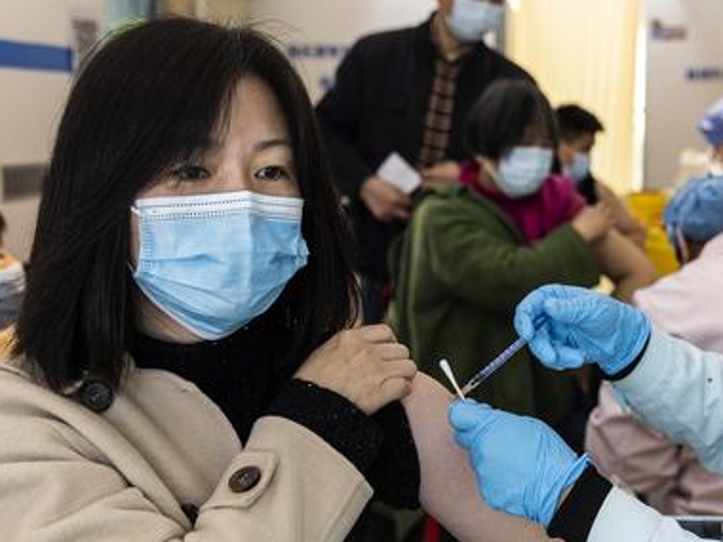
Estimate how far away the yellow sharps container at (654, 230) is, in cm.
483.6
